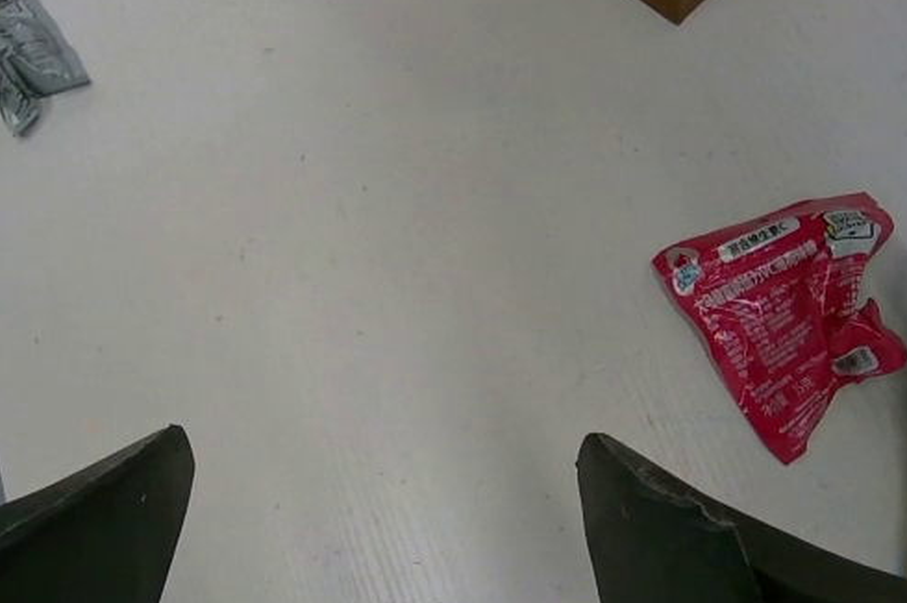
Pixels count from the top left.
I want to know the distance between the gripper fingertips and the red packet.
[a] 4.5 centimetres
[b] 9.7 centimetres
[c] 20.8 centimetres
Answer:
[c] 20.8 centimetres
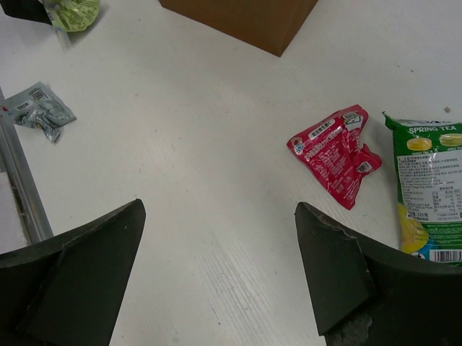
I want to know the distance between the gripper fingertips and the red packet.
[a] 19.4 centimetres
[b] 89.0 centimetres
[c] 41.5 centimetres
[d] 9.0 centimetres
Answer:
[a] 19.4 centimetres
